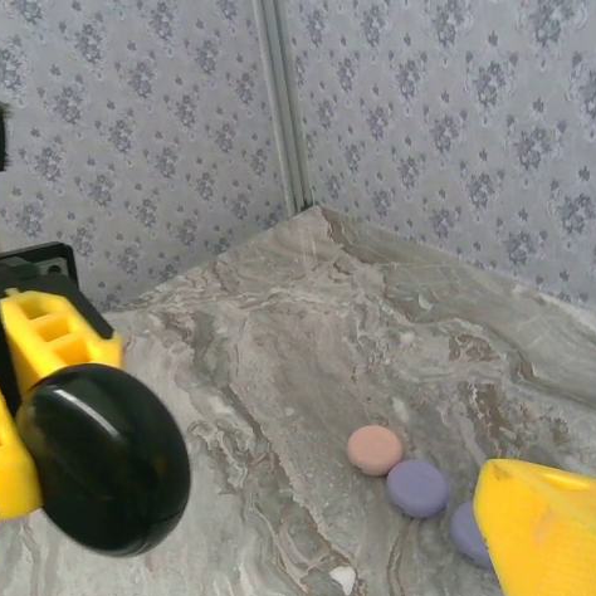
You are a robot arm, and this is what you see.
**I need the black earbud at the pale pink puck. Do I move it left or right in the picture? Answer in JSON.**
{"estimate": "right"}

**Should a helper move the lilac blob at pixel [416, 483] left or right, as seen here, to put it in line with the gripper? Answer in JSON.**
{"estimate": "left"}

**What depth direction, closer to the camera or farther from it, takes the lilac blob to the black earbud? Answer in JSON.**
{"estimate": "closer"}

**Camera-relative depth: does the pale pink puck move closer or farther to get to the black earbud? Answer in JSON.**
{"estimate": "closer"}

